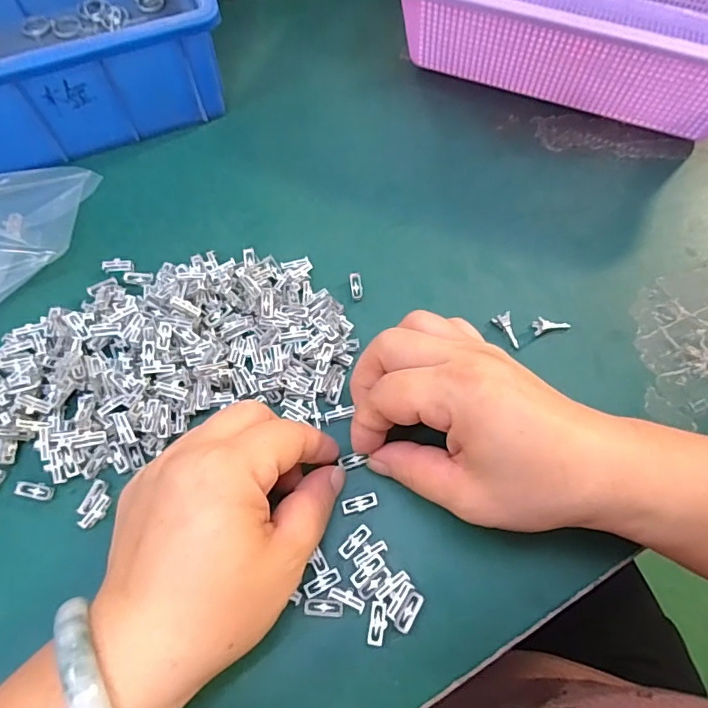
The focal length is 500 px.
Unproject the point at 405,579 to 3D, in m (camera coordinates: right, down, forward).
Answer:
(0.023, 0.099, 0.219)

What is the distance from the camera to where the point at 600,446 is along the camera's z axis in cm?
19.1

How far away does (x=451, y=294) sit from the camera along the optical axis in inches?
11.35

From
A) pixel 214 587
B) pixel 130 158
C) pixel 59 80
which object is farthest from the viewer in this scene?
pixel 130 158

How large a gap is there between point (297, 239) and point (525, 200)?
0.476 feet

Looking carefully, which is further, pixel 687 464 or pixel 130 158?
pixel 130 158

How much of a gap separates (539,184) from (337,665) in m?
0.291

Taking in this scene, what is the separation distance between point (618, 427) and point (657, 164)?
22.2cm

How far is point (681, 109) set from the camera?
1.028 ft

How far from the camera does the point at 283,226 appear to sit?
310 millimetres

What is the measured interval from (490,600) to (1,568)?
218 millimetres

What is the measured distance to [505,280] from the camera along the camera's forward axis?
0.292m

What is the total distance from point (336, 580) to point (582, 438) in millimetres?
120

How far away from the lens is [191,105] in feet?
1.084

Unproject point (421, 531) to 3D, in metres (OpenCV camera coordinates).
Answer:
(0.032, 0.082, 0.232)

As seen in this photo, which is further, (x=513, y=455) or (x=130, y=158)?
(x=130, y=158)

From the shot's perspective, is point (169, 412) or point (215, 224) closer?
point (169, 412)

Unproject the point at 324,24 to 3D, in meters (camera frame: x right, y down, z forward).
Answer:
(-0.022, -0.255, 0.387)

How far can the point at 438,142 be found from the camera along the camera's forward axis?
0.336 m

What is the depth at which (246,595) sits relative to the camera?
0.564 feet

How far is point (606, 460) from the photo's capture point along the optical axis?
18.9cm

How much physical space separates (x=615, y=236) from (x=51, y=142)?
1.166ft

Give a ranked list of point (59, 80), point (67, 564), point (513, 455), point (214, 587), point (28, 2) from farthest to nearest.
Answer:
point (28, 2), point (59, 80), point (67, 564), point (513, 455), point (214, 587)
